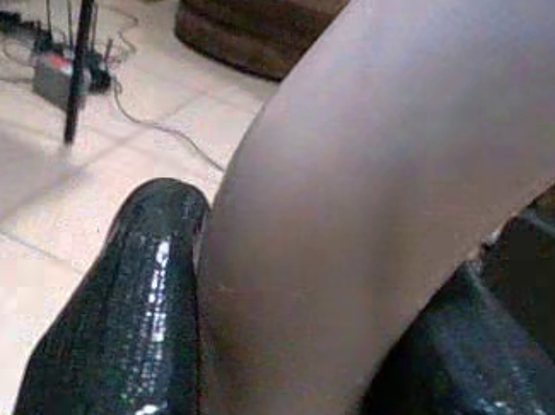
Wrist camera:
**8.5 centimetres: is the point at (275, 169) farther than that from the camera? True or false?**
False

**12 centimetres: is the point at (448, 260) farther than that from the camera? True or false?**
False

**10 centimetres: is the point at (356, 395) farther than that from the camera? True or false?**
False

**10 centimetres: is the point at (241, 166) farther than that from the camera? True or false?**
False

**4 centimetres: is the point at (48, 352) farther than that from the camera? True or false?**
True

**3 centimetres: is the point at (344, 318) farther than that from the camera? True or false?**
True

